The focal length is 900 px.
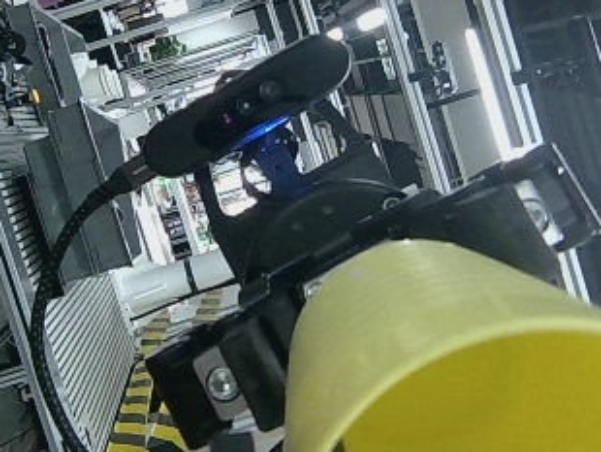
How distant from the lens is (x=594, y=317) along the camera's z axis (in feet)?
0.479

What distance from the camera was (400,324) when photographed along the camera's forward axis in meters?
0.151

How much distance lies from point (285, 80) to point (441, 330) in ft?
0.687

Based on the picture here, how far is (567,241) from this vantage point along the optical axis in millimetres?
242

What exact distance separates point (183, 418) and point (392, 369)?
12.3 cm

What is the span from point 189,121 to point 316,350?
0.180 m

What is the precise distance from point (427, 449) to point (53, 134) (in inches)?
77.67

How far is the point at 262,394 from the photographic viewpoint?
0.244 meters

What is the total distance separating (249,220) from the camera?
0.323 meters

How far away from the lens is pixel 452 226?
0.256m

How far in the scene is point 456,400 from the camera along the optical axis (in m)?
0.221

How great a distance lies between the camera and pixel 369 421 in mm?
223

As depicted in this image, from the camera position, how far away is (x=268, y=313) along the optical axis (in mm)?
263

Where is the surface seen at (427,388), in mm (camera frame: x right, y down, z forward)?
(30, 39, 223)

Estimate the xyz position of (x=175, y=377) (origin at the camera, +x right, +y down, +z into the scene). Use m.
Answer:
(-0.035, 0.042, 0.250)

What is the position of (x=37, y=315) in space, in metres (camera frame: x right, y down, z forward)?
(-0.147, 0.050, 0.495)
